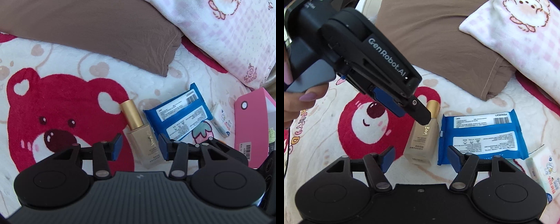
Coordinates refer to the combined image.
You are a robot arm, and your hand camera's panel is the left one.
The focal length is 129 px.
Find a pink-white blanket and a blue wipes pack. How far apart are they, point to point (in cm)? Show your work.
Pink-white blanket: pixel (233, 34), depth ≈ 20.0 cm
Blue wipes pack: pixel (179, 118), depth ≈ 22.2 cm
Offset across the image ≈ 23.5 cm
Depth offset = 22.2 - 20.0 = 2.2 cm
Total distance = √(offset across the image² + depth offset²) = √(23.5² + 2.2²) = 23.6 cm
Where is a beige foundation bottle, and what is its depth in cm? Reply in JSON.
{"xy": [144, 137], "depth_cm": 18.6}
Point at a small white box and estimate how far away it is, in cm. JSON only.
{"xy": [222, 122], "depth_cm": 25.2}
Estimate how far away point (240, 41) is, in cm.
22.5
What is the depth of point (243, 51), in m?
0.26
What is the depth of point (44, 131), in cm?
15.6
